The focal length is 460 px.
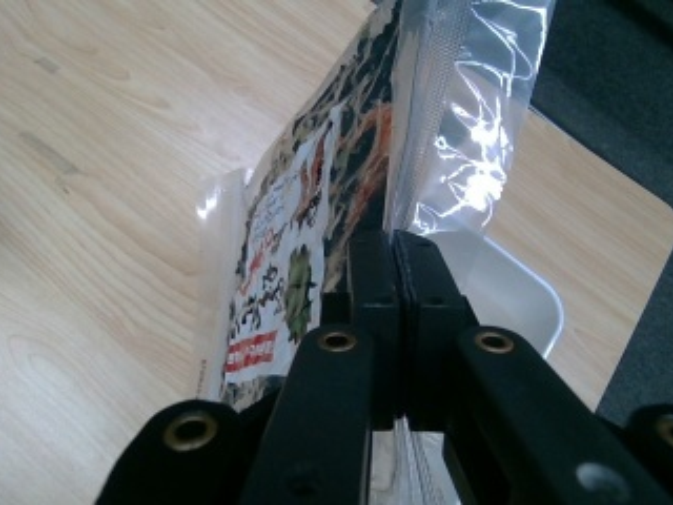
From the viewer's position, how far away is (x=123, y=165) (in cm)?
39.4

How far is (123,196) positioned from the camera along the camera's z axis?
0.39 metres

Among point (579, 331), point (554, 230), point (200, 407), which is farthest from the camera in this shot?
point (554, 230)

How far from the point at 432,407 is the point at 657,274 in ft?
1.43

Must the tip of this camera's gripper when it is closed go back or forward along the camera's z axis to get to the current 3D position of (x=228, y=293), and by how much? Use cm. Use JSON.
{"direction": "forward", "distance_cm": 25.8}

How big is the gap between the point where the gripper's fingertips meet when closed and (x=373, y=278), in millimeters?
26

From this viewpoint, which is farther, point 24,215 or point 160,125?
point 160,125

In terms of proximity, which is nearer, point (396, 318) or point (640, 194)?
point (396, 318)

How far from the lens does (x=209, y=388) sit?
13.53 inches

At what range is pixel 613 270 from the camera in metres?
0.41

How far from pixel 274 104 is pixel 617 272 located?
0.35 m

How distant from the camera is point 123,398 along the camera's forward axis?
0.34 meters

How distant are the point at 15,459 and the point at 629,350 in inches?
42.52

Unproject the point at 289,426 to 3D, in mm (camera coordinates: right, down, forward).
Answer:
(-6, 21, 56)

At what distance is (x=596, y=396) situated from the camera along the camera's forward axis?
0.37 metres

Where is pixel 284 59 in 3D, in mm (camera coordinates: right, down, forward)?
(-50, -188, 446)

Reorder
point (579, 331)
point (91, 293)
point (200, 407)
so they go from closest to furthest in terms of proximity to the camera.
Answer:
point (200, 407) → point (91, 293) → point (579, 331)

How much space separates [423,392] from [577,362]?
0.36 m

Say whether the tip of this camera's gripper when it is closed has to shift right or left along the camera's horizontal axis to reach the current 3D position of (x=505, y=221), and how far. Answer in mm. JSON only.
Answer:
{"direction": "right", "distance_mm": 143}

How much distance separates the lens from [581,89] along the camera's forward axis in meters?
1.18

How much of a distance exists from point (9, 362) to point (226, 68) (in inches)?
11.99

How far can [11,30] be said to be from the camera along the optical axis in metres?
0.42

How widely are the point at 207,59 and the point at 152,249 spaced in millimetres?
193

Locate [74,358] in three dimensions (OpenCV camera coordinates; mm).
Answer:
(-194, 79, 342)

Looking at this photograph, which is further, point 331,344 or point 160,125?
point 160,125

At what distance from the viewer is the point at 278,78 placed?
1.437 feet

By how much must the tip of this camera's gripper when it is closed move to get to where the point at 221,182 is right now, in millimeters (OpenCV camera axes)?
(-111, -68, 287)
